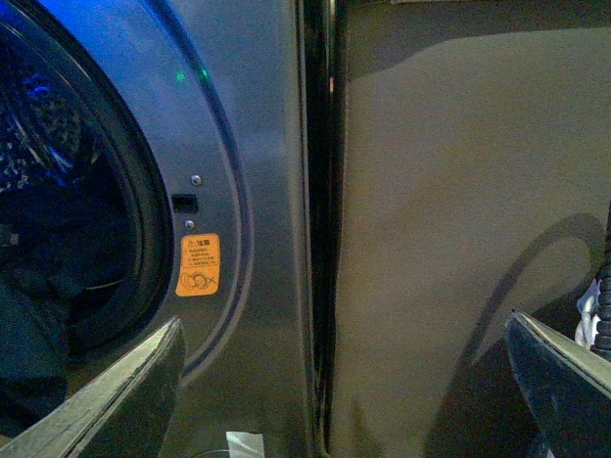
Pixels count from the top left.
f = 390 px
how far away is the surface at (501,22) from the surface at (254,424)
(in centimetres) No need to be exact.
41 cm

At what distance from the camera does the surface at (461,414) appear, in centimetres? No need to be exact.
That's 41 cm.

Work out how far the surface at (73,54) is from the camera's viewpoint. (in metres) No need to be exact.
Maybe 0.24 m.

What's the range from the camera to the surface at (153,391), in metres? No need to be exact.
The camera is 0.08 m from the surface at (153,391).

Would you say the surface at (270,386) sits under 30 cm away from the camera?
No.

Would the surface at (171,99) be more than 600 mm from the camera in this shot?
No.

